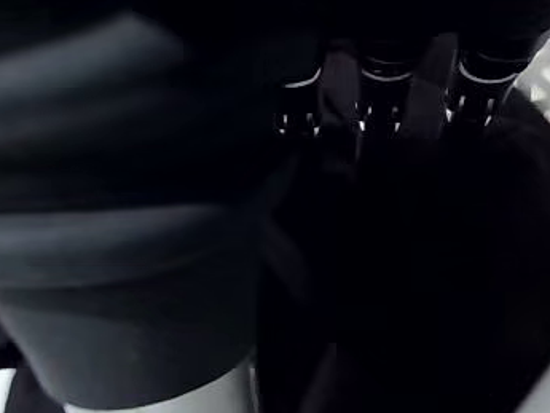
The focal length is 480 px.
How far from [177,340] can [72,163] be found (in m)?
0.024

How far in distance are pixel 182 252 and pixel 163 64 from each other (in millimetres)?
19

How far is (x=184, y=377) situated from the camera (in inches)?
2.39

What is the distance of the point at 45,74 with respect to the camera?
47 mm

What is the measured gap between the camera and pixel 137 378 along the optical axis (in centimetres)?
5.9

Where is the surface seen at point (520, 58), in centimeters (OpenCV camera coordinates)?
(4.9, -2.9, 9.8)

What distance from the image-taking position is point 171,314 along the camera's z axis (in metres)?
0.058

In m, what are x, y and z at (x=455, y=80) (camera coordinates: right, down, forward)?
(0.043, -0.029, 0.116)

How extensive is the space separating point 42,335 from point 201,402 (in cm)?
2.1

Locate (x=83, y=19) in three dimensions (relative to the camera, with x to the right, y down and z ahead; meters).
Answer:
(-0.016, -0.015, 0.046)

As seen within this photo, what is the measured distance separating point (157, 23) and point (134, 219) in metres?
0.018

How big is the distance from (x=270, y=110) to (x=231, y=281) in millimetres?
21

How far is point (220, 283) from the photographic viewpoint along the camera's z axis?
5.9cm

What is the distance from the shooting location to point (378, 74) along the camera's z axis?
113 millimetres

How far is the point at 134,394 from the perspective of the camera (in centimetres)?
5.9

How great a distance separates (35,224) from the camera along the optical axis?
0.053 metres

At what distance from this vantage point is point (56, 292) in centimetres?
5.5
